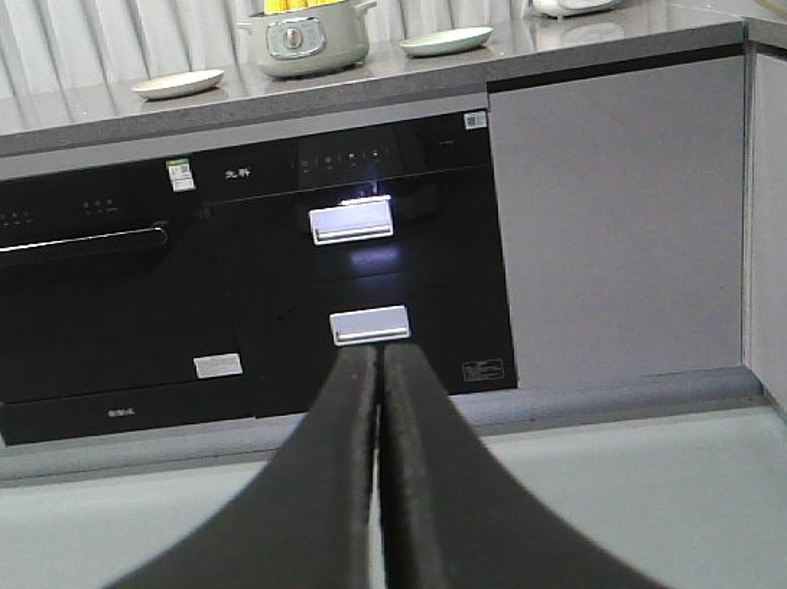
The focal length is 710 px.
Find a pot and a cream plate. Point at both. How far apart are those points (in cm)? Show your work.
Pot: at (315, 39), depth ≈ 140.6 cm
Cream plate: at (189, 83), depth ≈ 147.0 cm
Difference across the image ≈ 27.4 cm
Depth difference = 147.0 − 140.6 = 6.4 cm
Straight-line distance = √(difference across the image² + depth difference²) = √(27.4² + 6.4²) = 28.1 cm
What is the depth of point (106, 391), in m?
1.601
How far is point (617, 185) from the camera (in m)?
1.380
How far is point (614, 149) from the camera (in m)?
1.354
